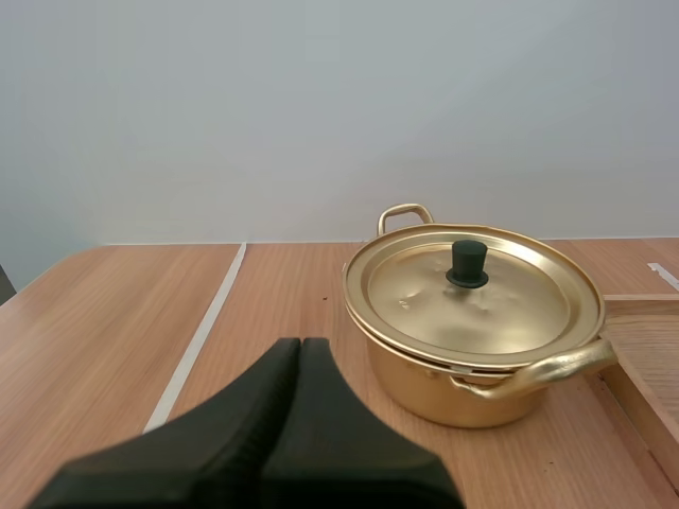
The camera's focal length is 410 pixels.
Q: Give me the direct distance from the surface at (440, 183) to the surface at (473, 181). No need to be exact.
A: 0.04 m
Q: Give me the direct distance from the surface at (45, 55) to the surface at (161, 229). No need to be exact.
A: 0.21 m
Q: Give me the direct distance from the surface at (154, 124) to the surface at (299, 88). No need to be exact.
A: 0.16 m
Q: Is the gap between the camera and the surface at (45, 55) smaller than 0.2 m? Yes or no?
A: no
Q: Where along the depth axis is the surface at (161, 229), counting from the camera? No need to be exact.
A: 0.50 m
